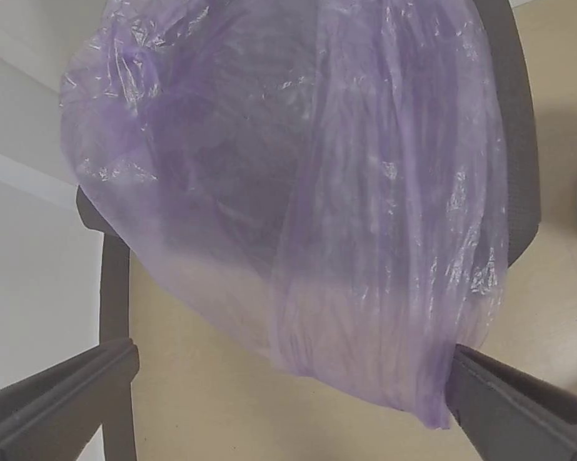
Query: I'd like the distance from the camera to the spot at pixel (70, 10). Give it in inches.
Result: 16.0 inches
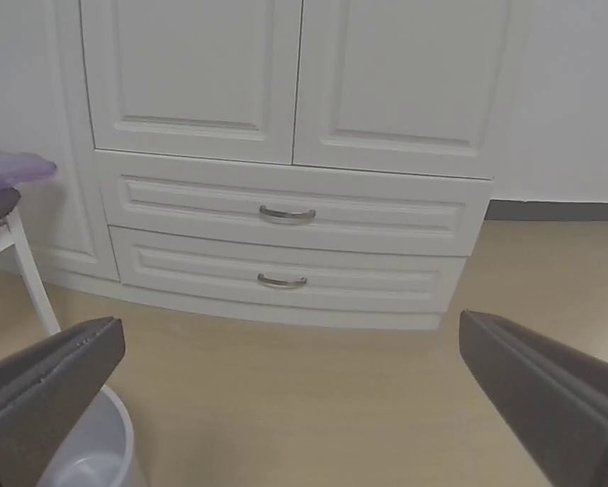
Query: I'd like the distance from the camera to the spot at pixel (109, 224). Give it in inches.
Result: 30.3 inches
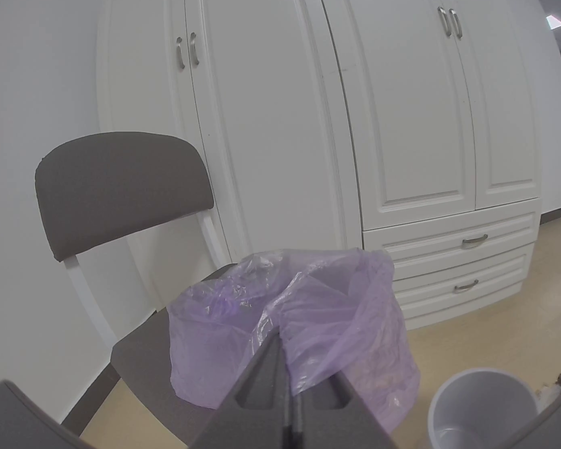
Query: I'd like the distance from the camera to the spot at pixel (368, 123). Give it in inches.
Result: 19.0 inches
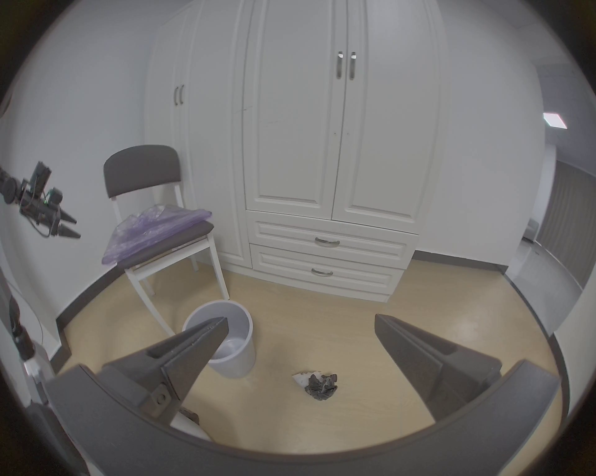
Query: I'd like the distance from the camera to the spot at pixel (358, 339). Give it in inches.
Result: 24.9 inches
